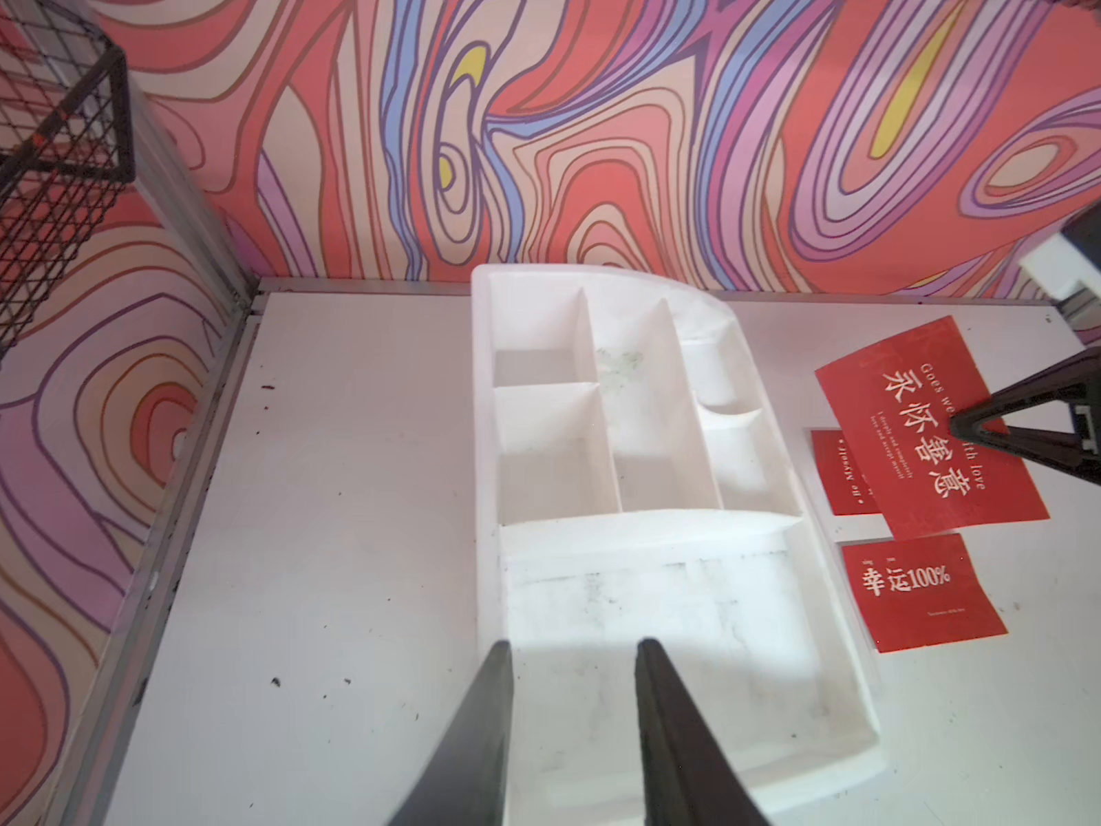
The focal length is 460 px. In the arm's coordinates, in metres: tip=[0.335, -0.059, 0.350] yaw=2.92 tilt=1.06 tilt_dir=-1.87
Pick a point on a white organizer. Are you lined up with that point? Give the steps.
White organizer: at (648, 528)
Going straight down, the gripper lands at: (520, 716)
Gap right in the image ≈ 0.048 m
Gap up in the image ≈ 0.064 m
Image right, in the arm's axes = (cos(yaw), sin(yaw)) = (cos(2.92), sin(2.92)) = (-0.976, 0.220)
Image up, in the arm's axes = (-sin(yaw), cos(yaw)) = (-0.220, -0.976)
Move = gap right × image right + gap up × image up = 0.048 × (-0.976, 0.220) + 0.064 × (-0.220, -0.976) = (-0.061, -0.052) m
Goal = tip + move = (0.335, -0.059) + (-0.061, -0.052) = (0.274, -0.111) m
Distance to move = √((-0.061)² + (-0.052)²) = 0.080 m
Lined up (within 0.02 m)? 0.080 ≥ 0.02, so no
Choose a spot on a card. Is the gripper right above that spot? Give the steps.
Card: at (941, 483)
Going straight down, the gripper lands at: (520, 716)
Gap right in the image ≈ 0.293 m
Gap up in the image ≈ 0.132 m
Image right, in the arm's axes = (cos(yaw), sin(yaw)) = (cos(2.92), sin(2.92)) = (-0.976, 0.220)
Image up, in the arm's axes = (-sin(yaw), cos(yaw)) = (-0.220, -0.976)
Move = gap right × image right + gap up × image up = 0.293 × (-0.976, 0.220) + 0.132 × (-0.220, -0.976) = (-0.315, -0.064) m
Goal = tip + move = (0.335, -0.059) + (-0.315, -0.064) = (0.020, -0.123) m
Distance to move = √((-0.315)² + (-0.064)²) = 0.321 m
Lined up (within 0.02 m)? 0.321 ≥ 0.02, so no
